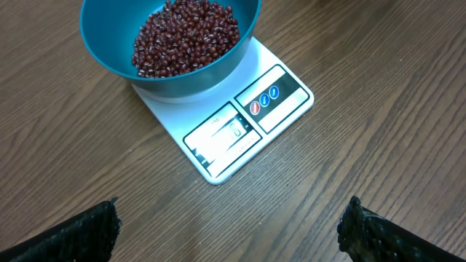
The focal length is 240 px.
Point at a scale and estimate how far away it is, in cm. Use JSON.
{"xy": [222, 122], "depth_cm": 25.7}
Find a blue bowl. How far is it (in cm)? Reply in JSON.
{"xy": [112, 17], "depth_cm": 24.8}
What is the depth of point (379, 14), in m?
0.313
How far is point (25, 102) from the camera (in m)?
0.310
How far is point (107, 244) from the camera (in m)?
0.089
